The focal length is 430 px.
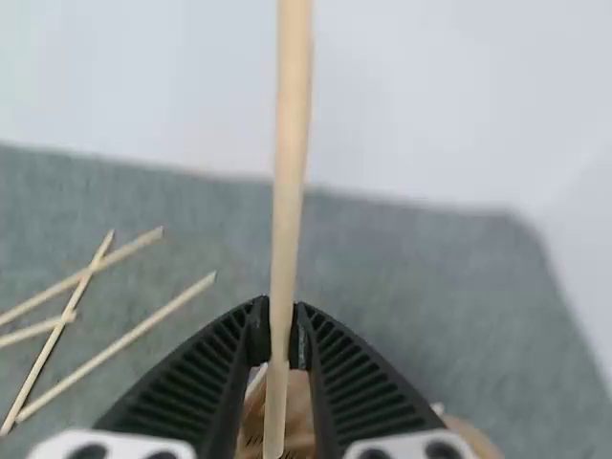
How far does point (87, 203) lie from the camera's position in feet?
1.452

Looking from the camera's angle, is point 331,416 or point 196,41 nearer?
point 331,416

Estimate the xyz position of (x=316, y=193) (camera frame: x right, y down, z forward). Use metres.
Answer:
(0.004, -0.045, 0.524)

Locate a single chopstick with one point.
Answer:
(290,143)

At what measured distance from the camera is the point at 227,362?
100 mm

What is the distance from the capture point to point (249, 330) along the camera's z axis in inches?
4.55

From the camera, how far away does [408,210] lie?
54.4cm

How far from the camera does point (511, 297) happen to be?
500 mm

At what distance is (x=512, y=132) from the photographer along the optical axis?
0.496 m

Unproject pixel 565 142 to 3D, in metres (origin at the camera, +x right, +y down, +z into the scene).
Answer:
(0.298, -0.103, 0.512)

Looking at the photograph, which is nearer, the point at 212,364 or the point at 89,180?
the point at 212,364

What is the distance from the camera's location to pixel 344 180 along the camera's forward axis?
0.536 m

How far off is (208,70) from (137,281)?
213 mm

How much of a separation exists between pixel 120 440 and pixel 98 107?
445 millimetres

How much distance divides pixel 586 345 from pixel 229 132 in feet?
1.529

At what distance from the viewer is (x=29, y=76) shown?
1.351ft

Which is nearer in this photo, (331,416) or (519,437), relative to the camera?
(331,416)

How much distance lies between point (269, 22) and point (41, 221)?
0.286 metres
